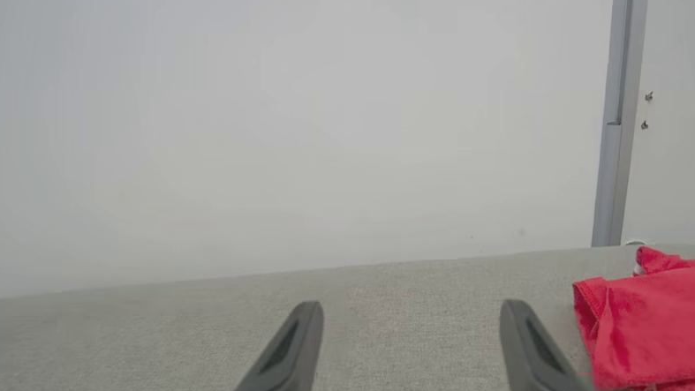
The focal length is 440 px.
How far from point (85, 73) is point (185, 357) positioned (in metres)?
0.41

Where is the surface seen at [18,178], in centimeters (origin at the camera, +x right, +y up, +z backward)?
(-43.3, 2.0, -61.9)

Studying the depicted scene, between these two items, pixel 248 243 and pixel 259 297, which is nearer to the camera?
pixel 259 297

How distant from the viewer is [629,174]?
57.2cm

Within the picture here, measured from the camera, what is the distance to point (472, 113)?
0.55 m

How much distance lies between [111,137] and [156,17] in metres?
0.16

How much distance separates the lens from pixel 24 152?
1.995 ft

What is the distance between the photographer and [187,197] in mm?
614

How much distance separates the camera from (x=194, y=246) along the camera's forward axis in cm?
63.6

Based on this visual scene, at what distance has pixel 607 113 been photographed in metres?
0.55

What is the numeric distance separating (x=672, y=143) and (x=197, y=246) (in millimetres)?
678

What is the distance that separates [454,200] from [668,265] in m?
0.32

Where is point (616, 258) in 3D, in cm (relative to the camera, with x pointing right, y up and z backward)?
(24.3, -5.6, -36.3)

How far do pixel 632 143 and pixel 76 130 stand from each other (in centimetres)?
73.2

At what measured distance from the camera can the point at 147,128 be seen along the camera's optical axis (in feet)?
1.94

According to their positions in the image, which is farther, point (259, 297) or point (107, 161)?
point (107, 161)

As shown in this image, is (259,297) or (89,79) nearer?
(259,297)

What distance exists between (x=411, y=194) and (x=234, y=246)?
0.26 m

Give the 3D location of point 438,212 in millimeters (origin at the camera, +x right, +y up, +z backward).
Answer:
(127, -24, -598)

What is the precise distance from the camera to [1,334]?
1.433 feet

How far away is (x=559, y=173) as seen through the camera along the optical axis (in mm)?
567
